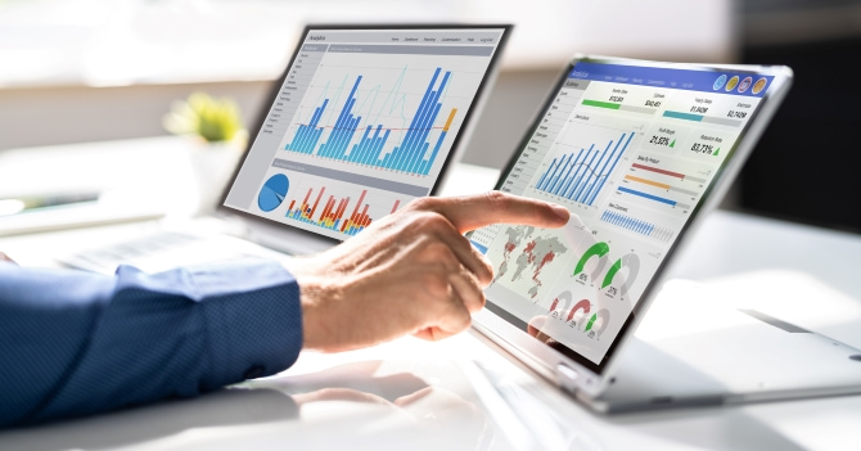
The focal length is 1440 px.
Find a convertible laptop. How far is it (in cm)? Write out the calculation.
Pixel: (342, 136)
Opposite edges: (103, 271), (508, 25)
Span in the image = √((508 − 103)² + (271 − 25)²) = 474 px
Physical span ≈ 41.3 cm
Distance from the camera = focal length × physical span ÷ span in the image = 1440 × 41.3 ÷ 474 = 125.5 cm
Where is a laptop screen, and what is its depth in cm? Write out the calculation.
Pixel: (611, 194)
Opposite edges: (523, 328), (695, 68)
Span in the image = √((695 − 523)² + (328 − 68)²) = 312 px
Physical span ≈ 20.8 cm
Distance from the camera = focal length × physical span ÷ span in the image = 1440 × 20.8 ÷ 312 = 96.0 cm
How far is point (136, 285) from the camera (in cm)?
88.1
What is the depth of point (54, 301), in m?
0.873
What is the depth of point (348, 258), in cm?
94.1
